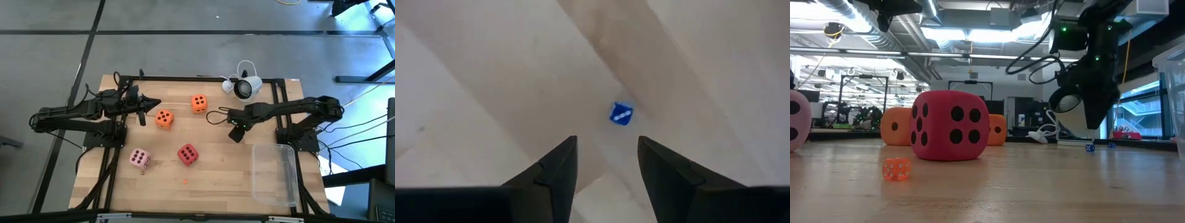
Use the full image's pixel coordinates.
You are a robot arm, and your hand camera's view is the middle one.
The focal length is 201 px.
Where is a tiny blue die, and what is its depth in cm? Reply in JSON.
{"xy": [620, 114], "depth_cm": 14.8}
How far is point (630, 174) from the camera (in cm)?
16.4
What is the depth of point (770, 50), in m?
0.144
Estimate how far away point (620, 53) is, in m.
0.143
